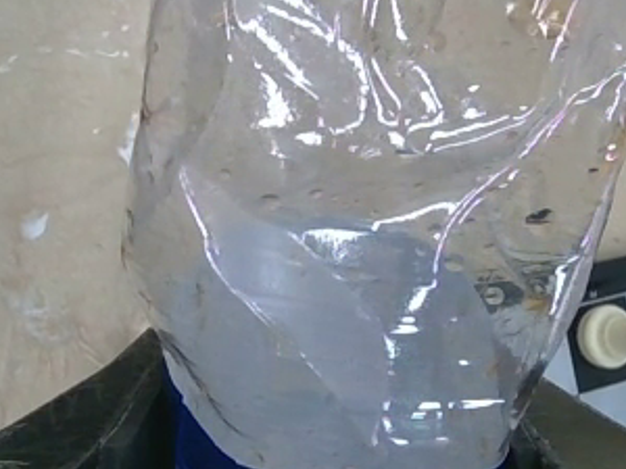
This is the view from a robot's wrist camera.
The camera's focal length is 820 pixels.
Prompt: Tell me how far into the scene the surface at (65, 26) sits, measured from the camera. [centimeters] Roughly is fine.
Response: approximately 30 centimeters

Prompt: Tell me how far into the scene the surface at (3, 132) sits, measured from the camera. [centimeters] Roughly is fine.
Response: approximately 29 centimeters

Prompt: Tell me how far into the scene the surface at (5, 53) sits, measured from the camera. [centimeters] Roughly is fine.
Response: approximately 29 centimeters

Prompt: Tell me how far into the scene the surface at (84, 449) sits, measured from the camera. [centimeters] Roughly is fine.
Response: approximately 8 centimeters

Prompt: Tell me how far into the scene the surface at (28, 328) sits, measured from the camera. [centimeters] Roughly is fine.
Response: approximately 28 centimeters

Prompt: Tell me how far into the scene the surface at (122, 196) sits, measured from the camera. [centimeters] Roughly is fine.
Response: approximately 30 centimeters

